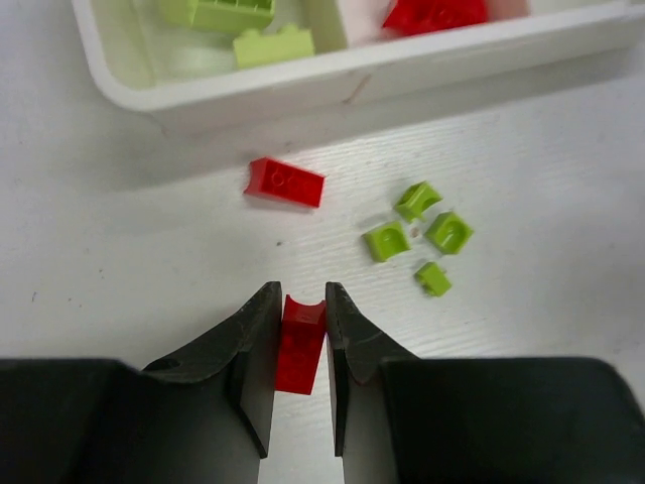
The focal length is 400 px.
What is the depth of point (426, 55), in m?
0.143
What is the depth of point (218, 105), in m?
0.146
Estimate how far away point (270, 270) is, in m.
0.191
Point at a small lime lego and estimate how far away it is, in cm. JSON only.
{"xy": [419, 197], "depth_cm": 19.0}
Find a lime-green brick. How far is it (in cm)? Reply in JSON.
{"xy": [386, 241], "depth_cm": 19.3}
